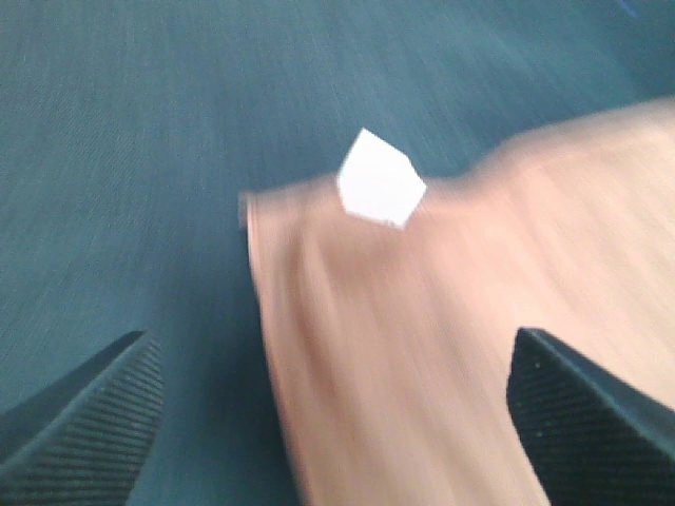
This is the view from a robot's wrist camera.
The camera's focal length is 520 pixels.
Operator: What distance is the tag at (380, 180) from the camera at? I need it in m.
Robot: 0.268 meters
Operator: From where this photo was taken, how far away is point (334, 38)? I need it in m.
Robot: 0.300 meters
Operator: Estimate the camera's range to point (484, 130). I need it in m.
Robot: 0.280 meters
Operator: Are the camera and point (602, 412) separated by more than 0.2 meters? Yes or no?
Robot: no
